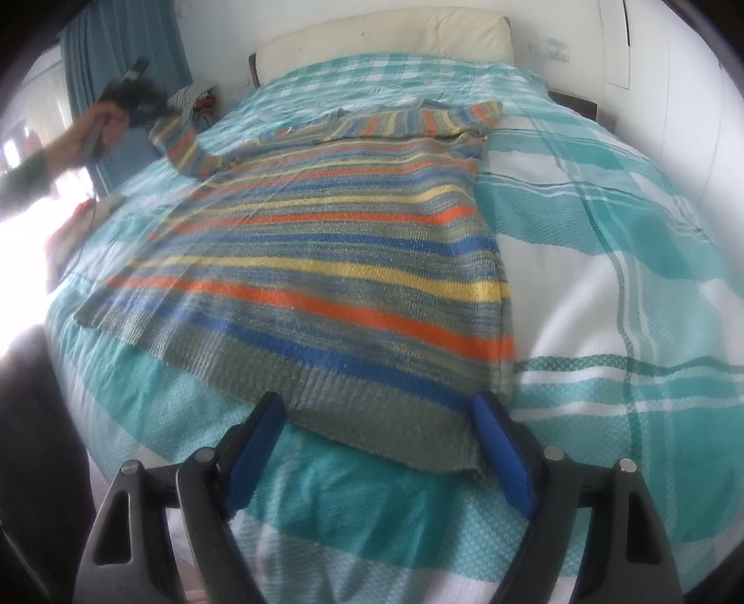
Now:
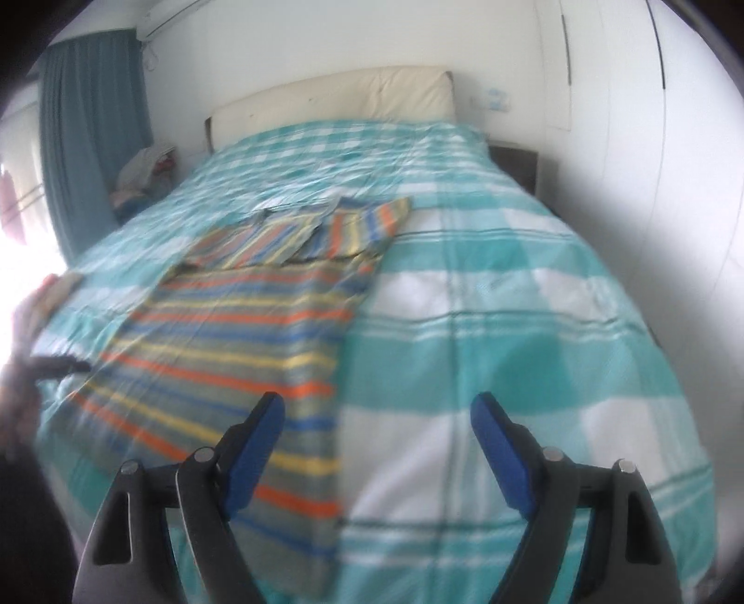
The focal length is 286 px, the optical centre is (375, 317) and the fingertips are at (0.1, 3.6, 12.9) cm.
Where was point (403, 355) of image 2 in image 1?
[541, 204]
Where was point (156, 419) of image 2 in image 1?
[227, 266]
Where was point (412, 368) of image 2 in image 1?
[554, 214]
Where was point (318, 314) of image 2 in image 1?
[441, 163]
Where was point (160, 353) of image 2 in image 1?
[233, 212]
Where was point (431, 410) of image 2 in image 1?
[586, 249]
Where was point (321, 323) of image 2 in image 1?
[449, 168]
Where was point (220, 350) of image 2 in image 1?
[319, 196]
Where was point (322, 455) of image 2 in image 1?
[491, 276]
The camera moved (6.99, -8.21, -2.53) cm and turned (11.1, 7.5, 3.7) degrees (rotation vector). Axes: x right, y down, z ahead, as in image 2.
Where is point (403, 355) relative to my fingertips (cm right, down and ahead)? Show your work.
In image 1: (541, 204)
Lens distortion: too large to triangulate
Depth ≈ 22.0 cm
Right of the camera = (x − centre x) × depth / focal length = (403 − 375) × 22.0 / 286 = 2.2 cm
Down from the camera = (y − centre y) × depth / focal length = (355 − 317) × 22.0 / 286 = 2.9 cm
Offset = (right, down, depth) − fingertips = (2.2, 2.9, 22.0) − (0.1, 3.6, 12.9) = (2.1, -0.7, 9.1) cm
Between the fingers? no
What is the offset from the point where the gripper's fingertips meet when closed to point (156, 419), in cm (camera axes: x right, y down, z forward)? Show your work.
In image 1: (227, 266)
Lens distortion: too large to triangulate
Depth ≈ 18.3 cm
Right of the camera ≈ -19.2 cm
Down from the camera ≈ 8.9 cm
Offset = (right, down, depth) − fingertips = (-19.2, 8.9, 18.3) − (0.1, 3.6, 12.9) = (-19.3, 5.3, 5.4) cm
Between the fingers? no
